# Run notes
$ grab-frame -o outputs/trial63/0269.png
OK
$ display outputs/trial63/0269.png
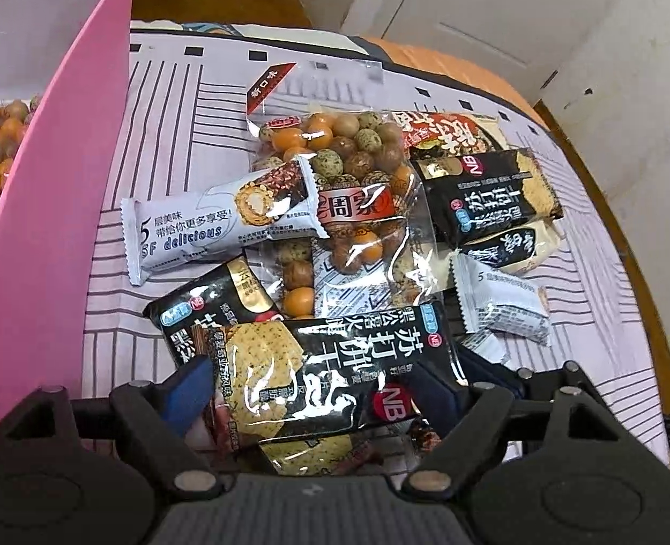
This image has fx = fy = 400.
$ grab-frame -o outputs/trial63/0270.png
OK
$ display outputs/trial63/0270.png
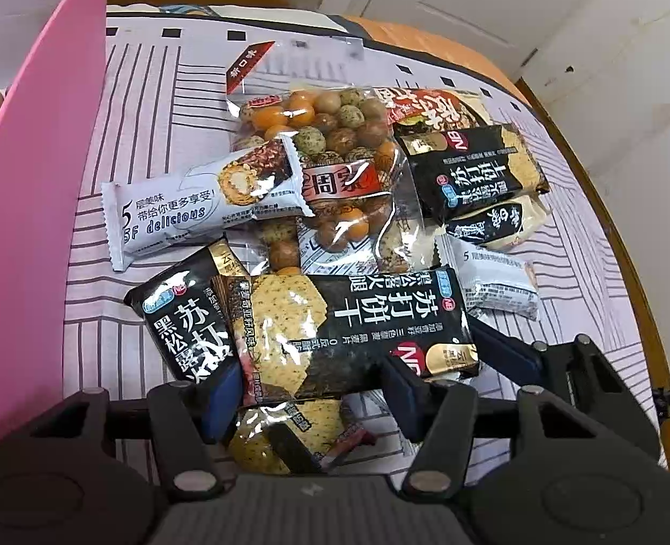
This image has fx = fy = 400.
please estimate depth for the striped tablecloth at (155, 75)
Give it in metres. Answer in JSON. {"result_m": 0.231}
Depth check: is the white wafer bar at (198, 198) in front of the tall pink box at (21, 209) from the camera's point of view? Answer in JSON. {"result": false}
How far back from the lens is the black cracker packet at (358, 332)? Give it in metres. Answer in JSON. {"result_m": 0.162}
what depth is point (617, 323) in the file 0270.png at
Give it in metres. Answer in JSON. {"result_m": 0.321}
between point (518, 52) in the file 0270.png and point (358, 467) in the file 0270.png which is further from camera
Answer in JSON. {"result": "point (518, 52) in the file 0270.png"}
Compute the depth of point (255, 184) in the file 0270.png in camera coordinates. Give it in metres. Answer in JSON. {"result_m": 0.173}
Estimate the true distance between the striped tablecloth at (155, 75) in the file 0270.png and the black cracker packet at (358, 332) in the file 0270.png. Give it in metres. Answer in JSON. {"result_m": 0.219}
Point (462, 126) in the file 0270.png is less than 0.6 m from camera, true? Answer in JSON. {"result": true}
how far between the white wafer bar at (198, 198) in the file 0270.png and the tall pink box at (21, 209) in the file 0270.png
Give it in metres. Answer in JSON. {"result_m": 0.085}
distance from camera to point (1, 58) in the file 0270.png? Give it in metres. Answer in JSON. {"result_m": 0.160}
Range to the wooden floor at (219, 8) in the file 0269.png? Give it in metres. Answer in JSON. {"result_m": 1.105}
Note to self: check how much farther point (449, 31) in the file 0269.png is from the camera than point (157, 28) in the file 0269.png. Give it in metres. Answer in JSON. {"result_m": 0.841}
